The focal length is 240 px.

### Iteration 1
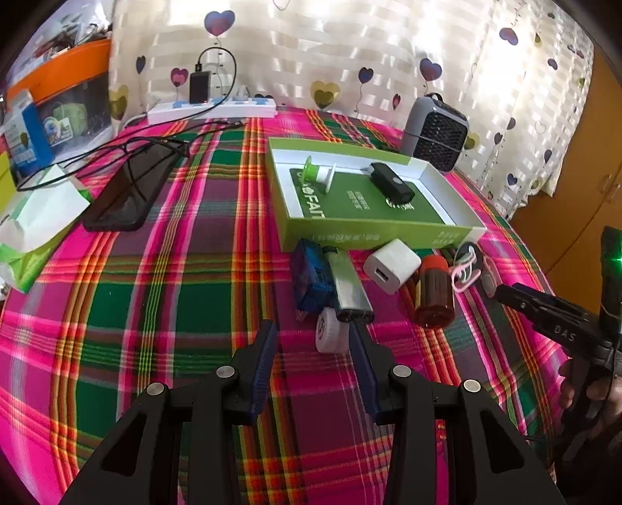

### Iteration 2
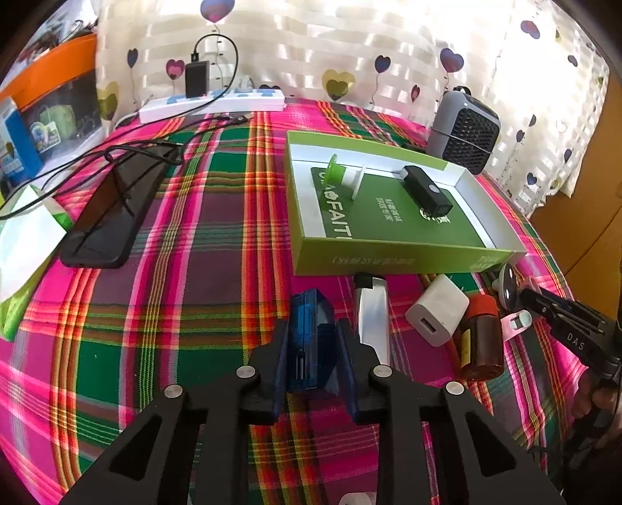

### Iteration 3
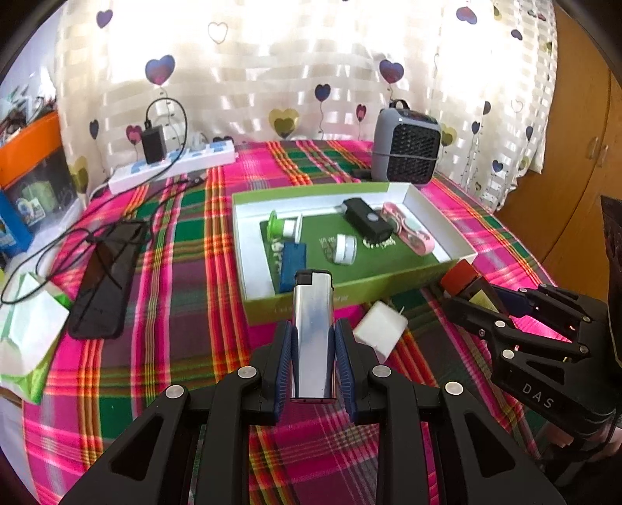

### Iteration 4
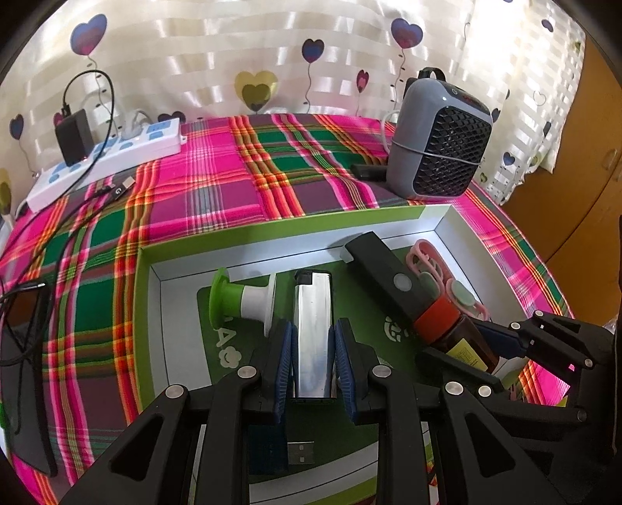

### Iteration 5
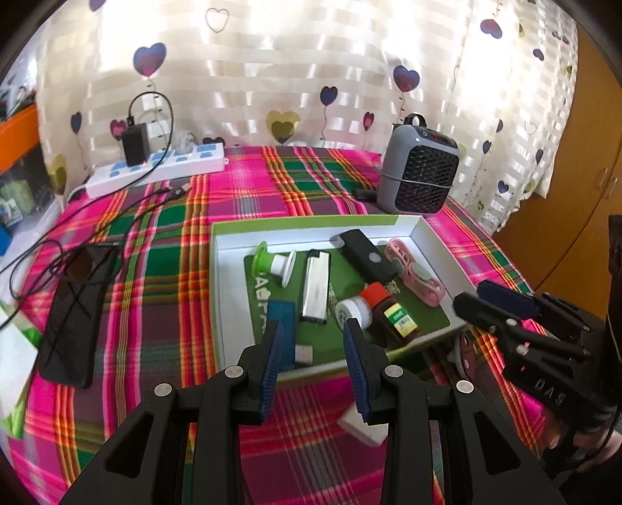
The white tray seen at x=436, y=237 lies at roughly 10 inches from the camera.
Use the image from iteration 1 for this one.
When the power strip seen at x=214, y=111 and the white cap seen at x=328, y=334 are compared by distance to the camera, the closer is the white cap.
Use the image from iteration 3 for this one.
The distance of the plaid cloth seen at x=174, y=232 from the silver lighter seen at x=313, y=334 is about 9 inches.
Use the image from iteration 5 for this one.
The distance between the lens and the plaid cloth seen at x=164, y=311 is 7 inches.
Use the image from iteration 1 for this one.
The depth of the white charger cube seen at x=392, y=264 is 7 inches.
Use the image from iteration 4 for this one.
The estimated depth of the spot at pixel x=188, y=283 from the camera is 5 inches.
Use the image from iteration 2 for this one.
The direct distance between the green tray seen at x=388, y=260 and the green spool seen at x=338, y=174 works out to 4 inches.
